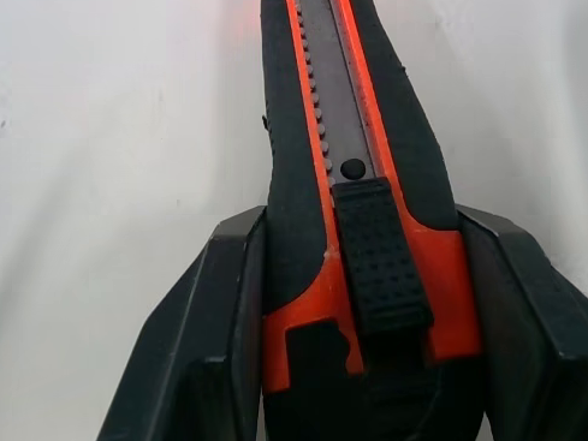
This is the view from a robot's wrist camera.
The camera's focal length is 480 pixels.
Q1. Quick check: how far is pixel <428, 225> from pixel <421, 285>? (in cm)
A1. 1.3 centimeters

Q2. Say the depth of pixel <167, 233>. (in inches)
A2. 4.4 inches

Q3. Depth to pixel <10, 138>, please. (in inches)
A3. 5.1 inches

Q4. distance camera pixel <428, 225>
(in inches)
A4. 3.4 inches

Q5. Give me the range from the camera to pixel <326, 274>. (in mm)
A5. 84 millimeters

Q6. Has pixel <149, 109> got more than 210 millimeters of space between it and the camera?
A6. no

